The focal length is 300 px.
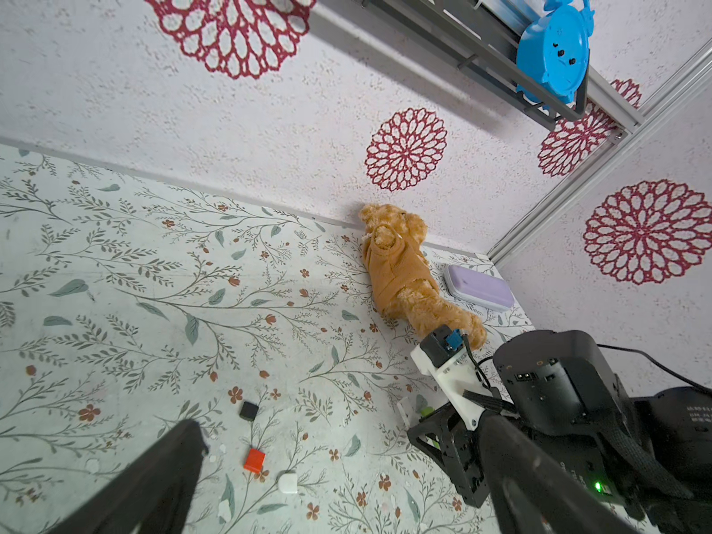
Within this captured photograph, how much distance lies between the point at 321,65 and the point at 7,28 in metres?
0.365

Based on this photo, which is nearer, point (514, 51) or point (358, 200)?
point (514, 51)

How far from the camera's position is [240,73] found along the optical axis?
1.378ft

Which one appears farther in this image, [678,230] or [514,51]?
[678,230]

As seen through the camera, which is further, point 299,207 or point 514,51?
point 299,207

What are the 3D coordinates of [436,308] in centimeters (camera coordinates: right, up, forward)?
(11.2, -5.5, 42.5)

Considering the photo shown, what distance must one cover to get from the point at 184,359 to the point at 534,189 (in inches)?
32.13

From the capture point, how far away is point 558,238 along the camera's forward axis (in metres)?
0.826

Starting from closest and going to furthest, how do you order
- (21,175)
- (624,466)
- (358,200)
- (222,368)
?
(624,466) → (222,368) → (21,175) → (358,200)

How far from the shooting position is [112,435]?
0.264 m

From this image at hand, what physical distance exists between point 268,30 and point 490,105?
1.327 feet

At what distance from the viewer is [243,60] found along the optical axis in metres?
0.410

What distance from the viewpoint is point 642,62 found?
576 millimetres

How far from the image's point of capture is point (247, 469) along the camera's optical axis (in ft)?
0.968

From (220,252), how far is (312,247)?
15.6 cm

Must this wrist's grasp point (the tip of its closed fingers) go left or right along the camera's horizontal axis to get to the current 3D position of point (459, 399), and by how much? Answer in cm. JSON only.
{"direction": "right", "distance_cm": 10.6}

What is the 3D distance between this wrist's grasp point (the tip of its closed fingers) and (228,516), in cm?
26.4

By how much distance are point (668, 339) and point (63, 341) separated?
984mm

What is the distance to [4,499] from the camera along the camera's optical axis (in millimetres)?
215

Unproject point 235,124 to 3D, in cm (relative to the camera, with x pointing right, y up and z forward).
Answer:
(-19.1, 21.0, 46.6)

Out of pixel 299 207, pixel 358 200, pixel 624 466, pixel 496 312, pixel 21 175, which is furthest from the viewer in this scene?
pixel 496 312

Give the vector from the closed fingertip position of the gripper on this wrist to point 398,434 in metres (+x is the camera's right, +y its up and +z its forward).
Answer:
(0.057, -0.156, 0.300)

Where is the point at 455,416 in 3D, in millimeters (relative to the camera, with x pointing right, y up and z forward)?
(106, -152, 326)

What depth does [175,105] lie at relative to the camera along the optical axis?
0.425 metres

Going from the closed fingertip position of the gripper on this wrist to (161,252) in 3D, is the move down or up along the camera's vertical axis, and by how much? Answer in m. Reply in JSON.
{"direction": "up", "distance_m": 0.069}

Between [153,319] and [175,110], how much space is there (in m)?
0.286

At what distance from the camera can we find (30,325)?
288mm
